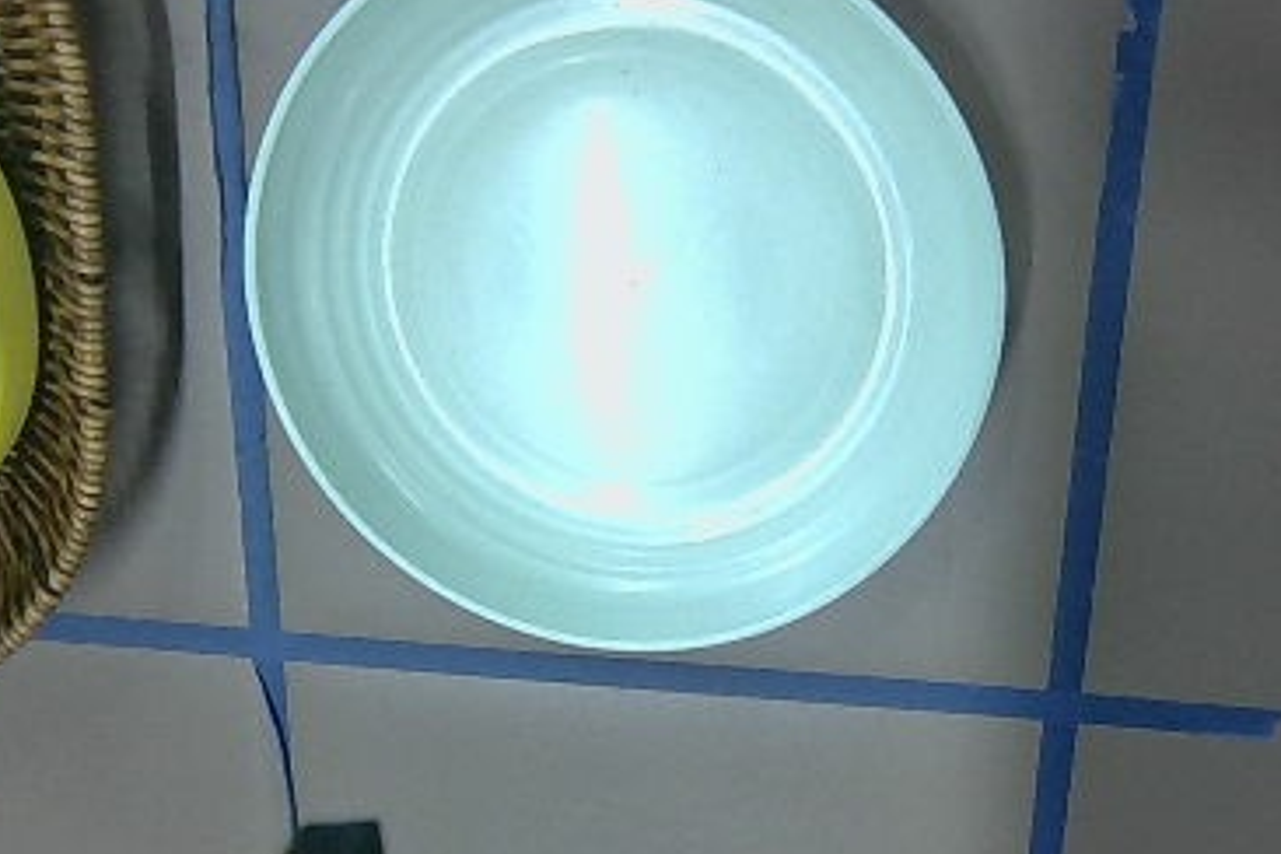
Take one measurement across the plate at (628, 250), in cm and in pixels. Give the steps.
Real size ≈ 19.6 cm
Edge pixels: (250, 274), (1002, 274)
Apparent size = 1002 − 250 = 752 px
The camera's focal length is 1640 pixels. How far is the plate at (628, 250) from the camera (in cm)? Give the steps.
Depth = focal length × real size / apparent size = 1640 × 19.6 / 752 = 42.7 cm
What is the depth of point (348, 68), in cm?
41.2
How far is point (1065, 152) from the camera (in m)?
0.420
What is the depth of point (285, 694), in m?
0.499
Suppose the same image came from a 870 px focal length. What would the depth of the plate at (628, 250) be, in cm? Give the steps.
Depth = focal length × real size / apparent size = 870 × 19.6 / 752 = 22.7 cm
